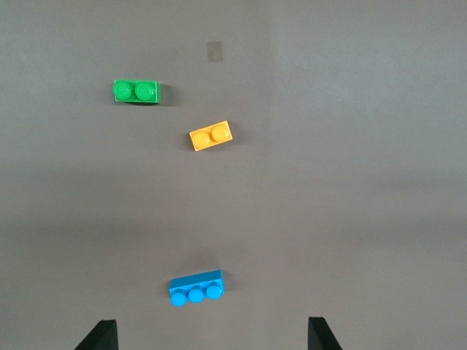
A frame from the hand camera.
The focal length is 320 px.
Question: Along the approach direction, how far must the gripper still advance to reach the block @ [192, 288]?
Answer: 391 millimeters

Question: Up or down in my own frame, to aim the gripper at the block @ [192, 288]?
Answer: down

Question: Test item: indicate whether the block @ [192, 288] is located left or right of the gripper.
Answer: left

